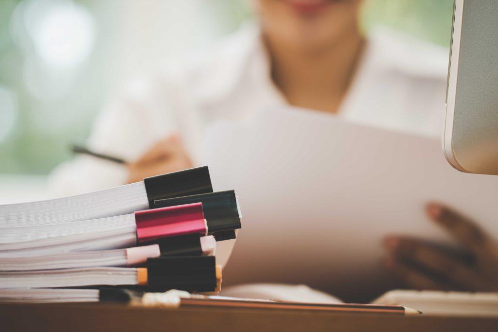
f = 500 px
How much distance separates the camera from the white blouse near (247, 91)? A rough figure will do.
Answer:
About 62 centimetres.
